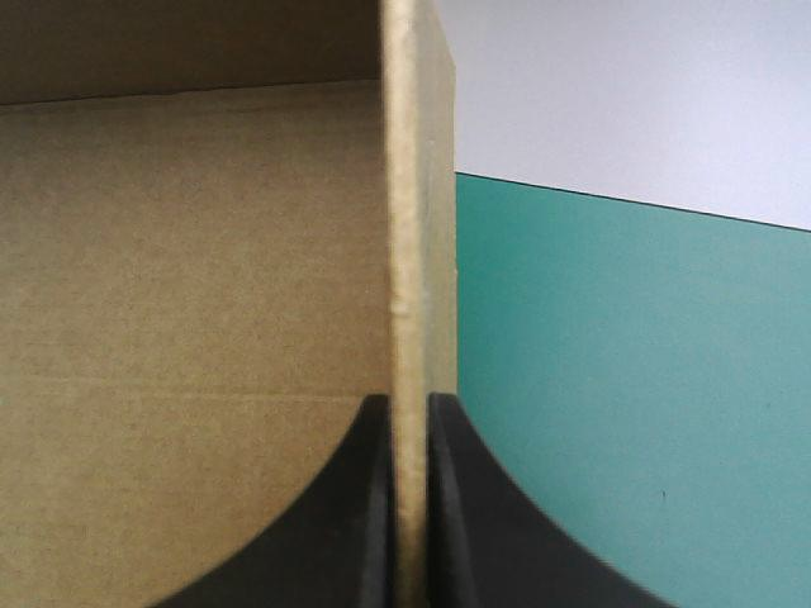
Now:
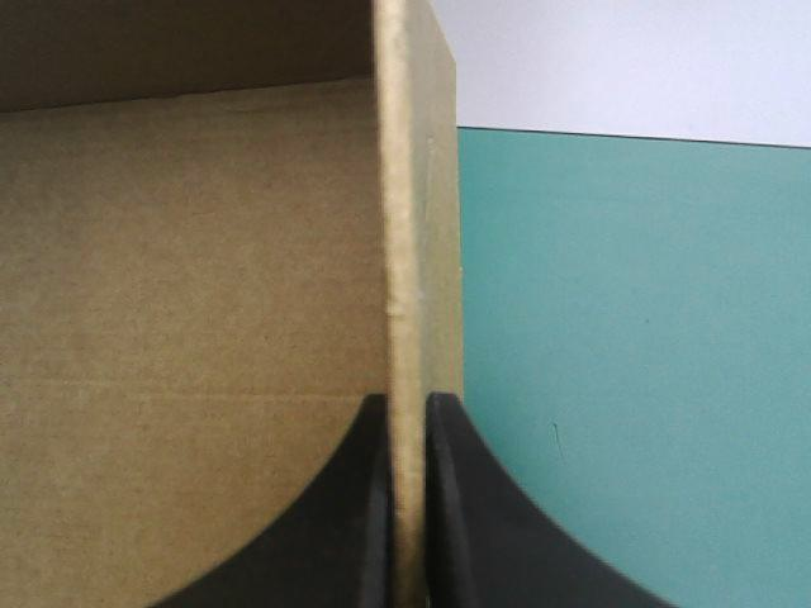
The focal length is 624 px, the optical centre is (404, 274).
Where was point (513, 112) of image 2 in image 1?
[642, 182]
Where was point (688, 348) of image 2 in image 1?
[801, 431]
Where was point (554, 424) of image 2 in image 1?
[655, 484]
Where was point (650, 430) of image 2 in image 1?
[754, 504]
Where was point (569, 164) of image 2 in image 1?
[694, 236]
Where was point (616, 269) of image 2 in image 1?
[733, 343]
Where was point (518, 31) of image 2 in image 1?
[655, 107]
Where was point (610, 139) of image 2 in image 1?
[737, 218]
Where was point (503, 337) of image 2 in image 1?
[612, 393]
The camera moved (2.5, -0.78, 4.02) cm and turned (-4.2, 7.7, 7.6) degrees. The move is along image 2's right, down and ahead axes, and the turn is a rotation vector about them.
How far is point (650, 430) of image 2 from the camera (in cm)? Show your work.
In image 1: (754, 504)
Lens distortion: small
Corrected for the turn = (754, 504) rotated by (4.2, -7.7, -7.6) degrees = (667, 402)
Parallax in y = 402 - 430 = -28 px
Pixels from centre = 402 - 274 = 128 px
Depth = (focal length · move down - pixels from centre · move ahead) / parallax = (624 · (-0.78) - 128 · 4.02) / (-28) = (-486.72 - 514.56) / (-28) = -1001.28 / (-28) = 35.8 cm
